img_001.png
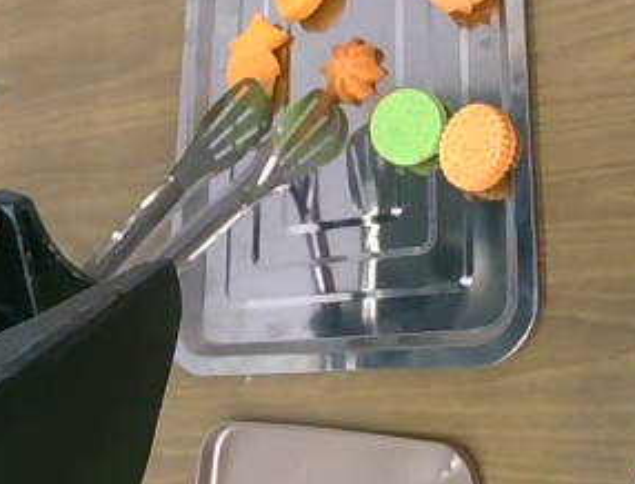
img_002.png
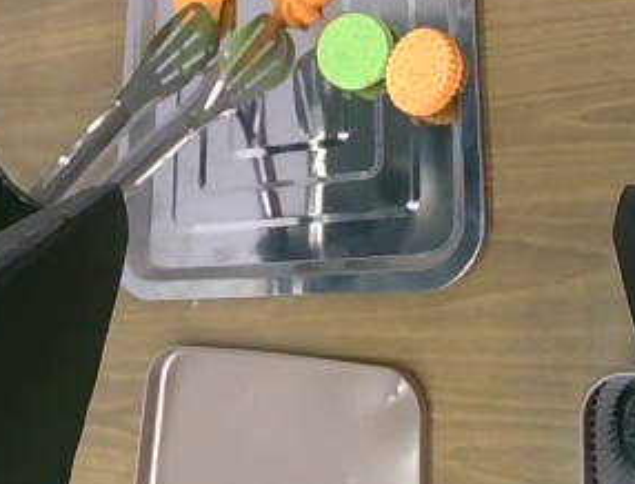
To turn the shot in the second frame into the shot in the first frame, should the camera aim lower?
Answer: no
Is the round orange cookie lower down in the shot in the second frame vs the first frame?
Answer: no
